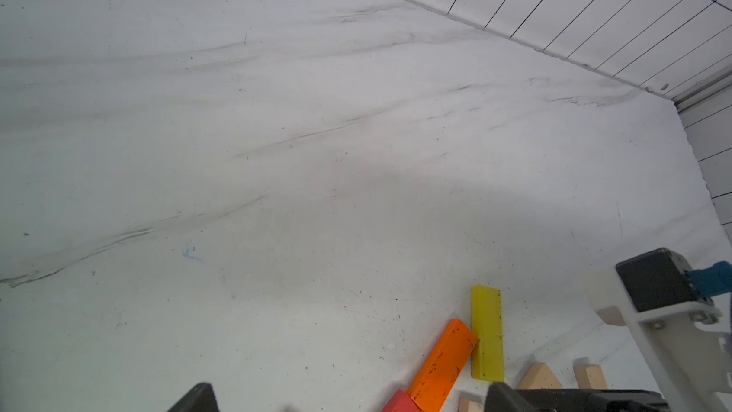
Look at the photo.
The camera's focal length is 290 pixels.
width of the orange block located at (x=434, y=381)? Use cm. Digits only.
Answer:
3.3
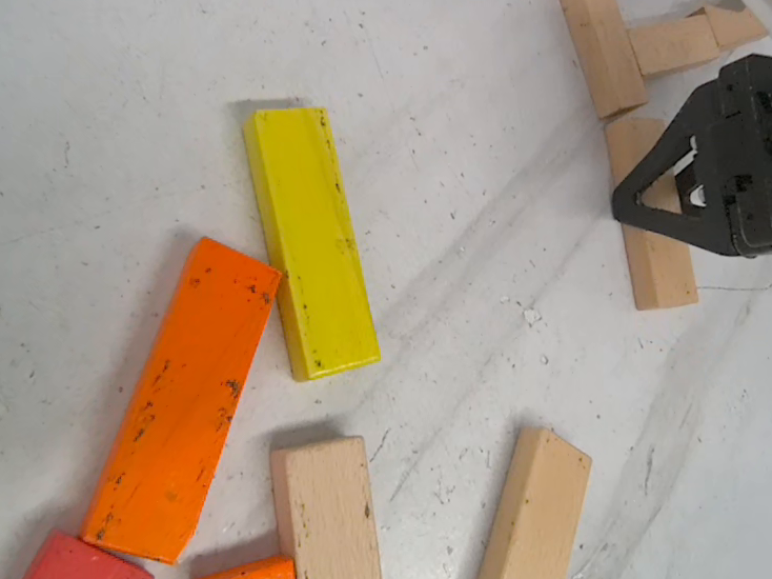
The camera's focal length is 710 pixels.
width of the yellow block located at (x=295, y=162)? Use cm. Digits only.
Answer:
3.1
